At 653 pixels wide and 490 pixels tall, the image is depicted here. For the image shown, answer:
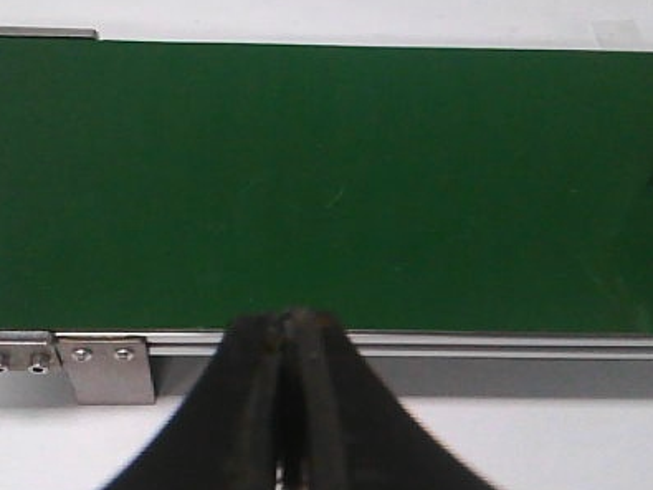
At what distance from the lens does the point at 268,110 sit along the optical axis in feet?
1.190

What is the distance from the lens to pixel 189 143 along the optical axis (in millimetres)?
349

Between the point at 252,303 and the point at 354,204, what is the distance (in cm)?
6.3

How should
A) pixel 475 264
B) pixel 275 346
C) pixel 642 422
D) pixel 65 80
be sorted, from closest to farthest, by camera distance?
1. pixel 275 346
2. pixel 475 264
3. pixel 65 80
4. pixel 642 422

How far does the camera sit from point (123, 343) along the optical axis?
30.4 centimetres

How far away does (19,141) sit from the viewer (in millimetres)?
341

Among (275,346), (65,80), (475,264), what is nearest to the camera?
(275,346)

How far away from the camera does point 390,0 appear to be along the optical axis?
1.639 ft

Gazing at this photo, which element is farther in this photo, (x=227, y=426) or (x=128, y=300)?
(x=128, y=300)

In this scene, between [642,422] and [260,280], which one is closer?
[260,280]

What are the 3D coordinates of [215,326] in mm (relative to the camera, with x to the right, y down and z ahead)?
(-42, 31, 309)

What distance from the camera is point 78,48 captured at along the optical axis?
36.9cm

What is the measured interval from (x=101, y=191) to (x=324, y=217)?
0.094 meters

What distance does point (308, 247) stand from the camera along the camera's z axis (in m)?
0.330

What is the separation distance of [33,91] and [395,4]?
0.240 m

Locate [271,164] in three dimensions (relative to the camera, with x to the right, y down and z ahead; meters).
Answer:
(-0.024, -0.035, 0.348)

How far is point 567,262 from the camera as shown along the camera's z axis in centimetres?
33.8

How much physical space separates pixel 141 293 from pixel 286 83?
0.123 metres

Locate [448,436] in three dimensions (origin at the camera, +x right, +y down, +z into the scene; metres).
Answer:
(0.053, 0.084, 0.371)

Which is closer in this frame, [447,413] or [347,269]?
[347,269]

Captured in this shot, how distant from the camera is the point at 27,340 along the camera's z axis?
0.297m

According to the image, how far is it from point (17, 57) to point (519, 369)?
27.4cm

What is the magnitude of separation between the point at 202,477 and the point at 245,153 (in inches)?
11.09
